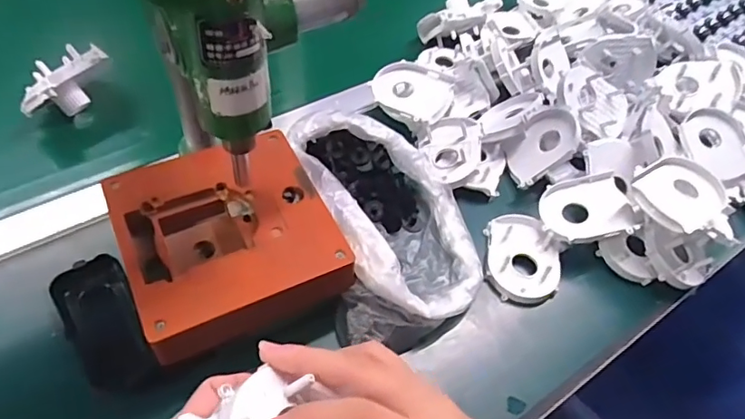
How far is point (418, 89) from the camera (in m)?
0.556
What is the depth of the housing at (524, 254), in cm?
48.3
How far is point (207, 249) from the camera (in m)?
0.392
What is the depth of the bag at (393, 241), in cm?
47.4
